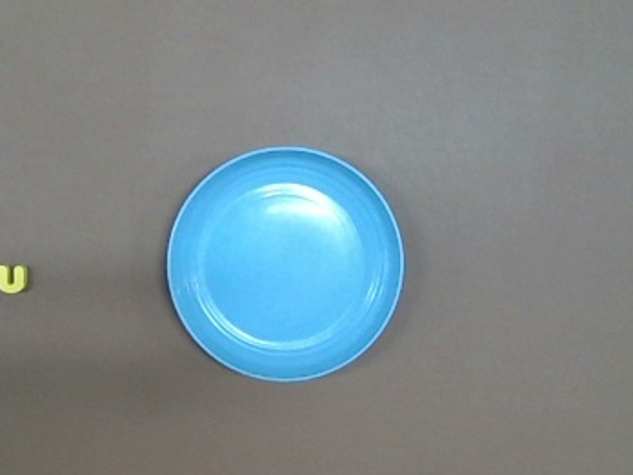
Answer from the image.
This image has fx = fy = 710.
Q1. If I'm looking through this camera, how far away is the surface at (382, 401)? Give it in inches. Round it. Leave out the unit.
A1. 24

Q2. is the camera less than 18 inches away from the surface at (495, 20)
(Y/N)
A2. N.

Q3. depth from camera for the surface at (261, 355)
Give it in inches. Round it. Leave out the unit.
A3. 24

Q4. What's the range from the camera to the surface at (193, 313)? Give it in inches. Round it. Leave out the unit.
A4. 23

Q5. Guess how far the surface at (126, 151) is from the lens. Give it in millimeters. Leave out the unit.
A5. 592

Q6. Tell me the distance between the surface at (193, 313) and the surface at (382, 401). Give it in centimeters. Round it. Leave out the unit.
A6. 18

